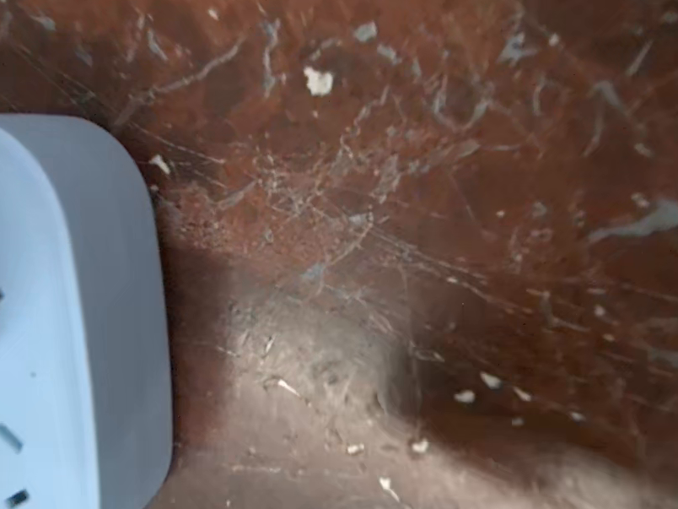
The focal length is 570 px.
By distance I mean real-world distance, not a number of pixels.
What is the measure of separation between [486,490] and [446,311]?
35 millimetres

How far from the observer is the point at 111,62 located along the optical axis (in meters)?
0.128

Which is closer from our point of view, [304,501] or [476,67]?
[476,67]

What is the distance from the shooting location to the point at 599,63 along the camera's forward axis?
98 millimetres

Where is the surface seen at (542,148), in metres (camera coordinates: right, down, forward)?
(0.036, -0.018, 0.103)

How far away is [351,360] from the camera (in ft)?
0.407

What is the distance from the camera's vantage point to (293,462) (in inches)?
5.29

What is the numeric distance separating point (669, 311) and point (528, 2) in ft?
0.181

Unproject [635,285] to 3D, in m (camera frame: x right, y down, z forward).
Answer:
(0.051, 0.005, 0.103)

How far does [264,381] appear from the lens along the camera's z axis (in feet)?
0.434

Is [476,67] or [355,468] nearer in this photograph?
[476,67]

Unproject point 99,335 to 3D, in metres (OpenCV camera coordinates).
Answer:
(-0.048, 0.015, 0.112)

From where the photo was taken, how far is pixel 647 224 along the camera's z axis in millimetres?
101

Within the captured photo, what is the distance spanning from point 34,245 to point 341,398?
2.74 inches

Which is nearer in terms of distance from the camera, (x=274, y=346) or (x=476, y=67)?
(x=476, y=67)

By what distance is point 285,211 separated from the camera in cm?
12.2

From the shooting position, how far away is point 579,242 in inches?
4.12

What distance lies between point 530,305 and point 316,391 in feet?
0.160

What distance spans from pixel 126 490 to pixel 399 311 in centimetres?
6.9

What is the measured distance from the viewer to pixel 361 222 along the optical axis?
11.7 centimetres

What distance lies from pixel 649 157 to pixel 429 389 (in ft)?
0.187
